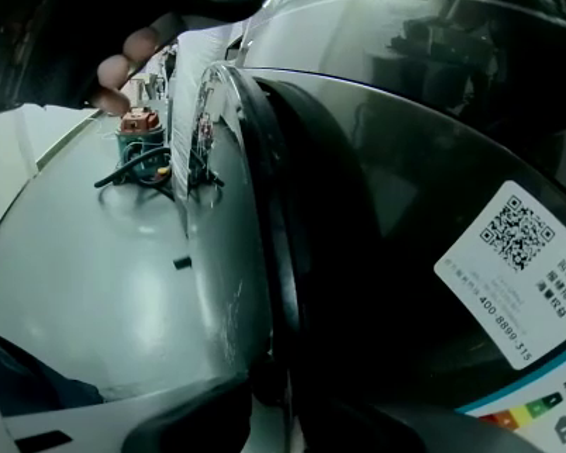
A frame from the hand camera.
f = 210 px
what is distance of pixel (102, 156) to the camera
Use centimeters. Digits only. 153
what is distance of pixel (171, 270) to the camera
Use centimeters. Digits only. 82
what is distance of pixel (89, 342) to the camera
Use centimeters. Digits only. 50
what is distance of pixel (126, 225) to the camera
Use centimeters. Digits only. 97
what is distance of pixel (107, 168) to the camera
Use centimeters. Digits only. 139
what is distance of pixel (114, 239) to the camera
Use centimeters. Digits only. 88
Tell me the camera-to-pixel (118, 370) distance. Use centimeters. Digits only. 46
